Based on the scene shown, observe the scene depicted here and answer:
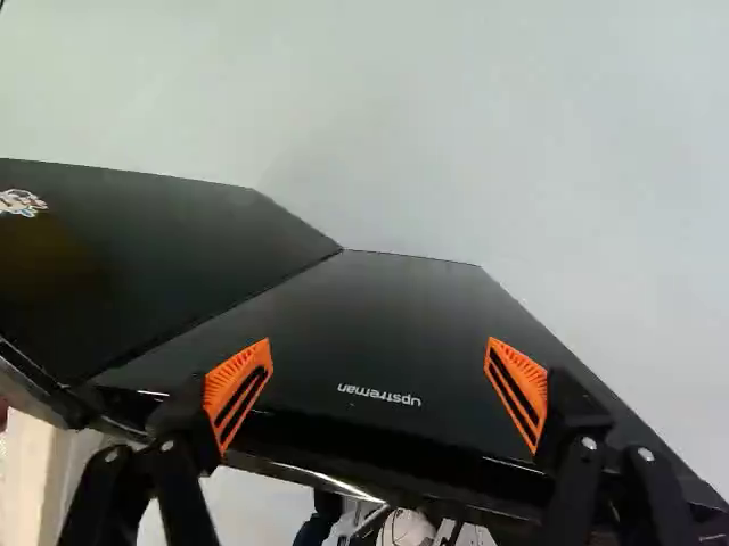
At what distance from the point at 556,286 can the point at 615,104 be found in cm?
54.2

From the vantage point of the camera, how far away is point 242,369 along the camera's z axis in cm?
14.6

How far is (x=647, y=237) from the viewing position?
0.816m

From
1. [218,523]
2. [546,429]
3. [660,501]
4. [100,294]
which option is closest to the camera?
[660,501]

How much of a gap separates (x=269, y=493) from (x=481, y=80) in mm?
1944

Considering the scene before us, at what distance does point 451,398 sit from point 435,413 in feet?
0.080

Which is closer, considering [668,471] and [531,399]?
[668,471]

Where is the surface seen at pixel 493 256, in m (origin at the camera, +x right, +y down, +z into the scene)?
(0.389, -0.097, 0.900)

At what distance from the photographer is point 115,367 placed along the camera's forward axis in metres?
0.225

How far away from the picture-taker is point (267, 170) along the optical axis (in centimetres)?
94.4

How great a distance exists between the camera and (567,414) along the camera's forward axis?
114mm

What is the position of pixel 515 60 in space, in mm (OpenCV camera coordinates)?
(394, -638, 756)

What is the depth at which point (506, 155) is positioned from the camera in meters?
0.820

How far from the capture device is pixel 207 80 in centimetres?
89.8

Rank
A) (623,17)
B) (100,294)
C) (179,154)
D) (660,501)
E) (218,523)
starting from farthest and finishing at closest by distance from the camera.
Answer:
(218,523) > (179,154) > (623,17) > (100,294) > (660,501)

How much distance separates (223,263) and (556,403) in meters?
0.482

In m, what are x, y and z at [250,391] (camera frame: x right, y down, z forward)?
(-0.075, 0.063, 0.162)

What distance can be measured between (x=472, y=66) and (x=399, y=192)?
1.323 ft

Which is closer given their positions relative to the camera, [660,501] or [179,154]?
[660,501]

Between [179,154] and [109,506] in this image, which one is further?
[179,154]

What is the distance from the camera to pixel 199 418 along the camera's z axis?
0.113 m

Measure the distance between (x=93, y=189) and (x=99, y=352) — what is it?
0.359 meters

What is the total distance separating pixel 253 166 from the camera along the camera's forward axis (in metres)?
0.949
